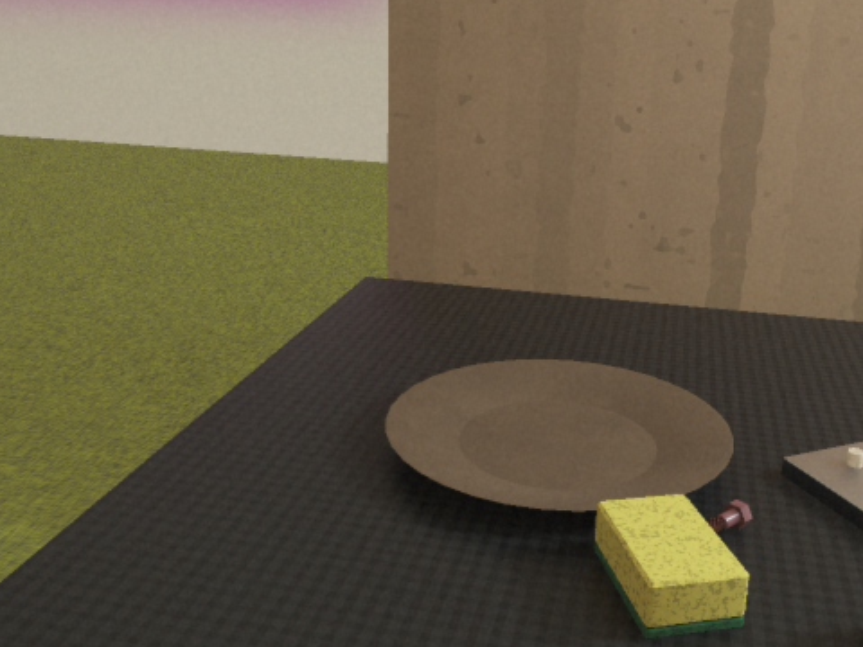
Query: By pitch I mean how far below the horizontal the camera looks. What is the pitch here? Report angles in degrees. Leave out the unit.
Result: 19
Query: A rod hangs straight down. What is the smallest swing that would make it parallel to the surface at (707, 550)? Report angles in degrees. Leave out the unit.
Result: 90
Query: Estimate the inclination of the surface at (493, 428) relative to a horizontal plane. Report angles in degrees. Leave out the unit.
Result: 0
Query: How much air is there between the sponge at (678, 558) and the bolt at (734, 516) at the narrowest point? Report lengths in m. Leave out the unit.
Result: 0.01
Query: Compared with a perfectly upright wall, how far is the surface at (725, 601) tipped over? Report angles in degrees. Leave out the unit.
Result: 0
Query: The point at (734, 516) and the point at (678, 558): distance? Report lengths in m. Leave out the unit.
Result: 0.10
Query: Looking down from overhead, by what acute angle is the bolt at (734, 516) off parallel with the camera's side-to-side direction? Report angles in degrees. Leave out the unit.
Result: 36
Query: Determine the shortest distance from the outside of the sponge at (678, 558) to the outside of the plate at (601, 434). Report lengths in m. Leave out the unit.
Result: 0.01
